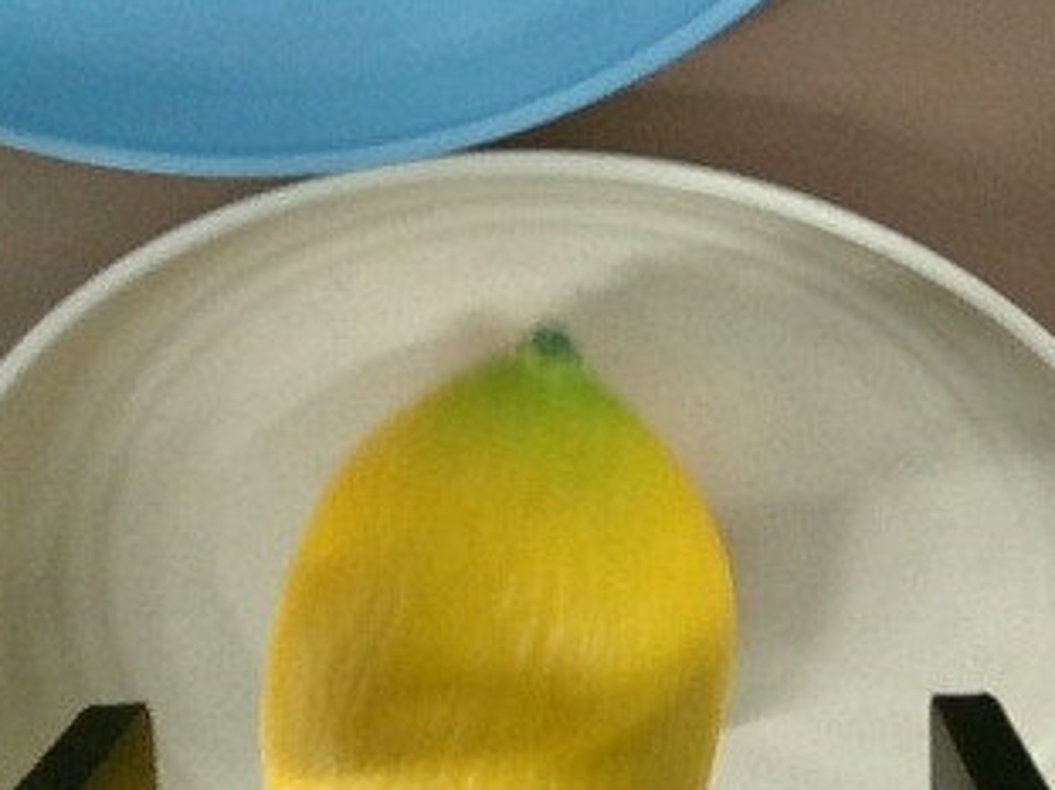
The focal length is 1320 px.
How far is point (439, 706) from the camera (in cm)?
16.1
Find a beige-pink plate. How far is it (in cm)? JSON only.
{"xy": [1002, 476], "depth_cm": 18.9}
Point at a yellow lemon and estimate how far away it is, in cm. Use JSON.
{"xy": [500, 679], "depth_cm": 16.2}
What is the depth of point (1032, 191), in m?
0.184
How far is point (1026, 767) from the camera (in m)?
0.129
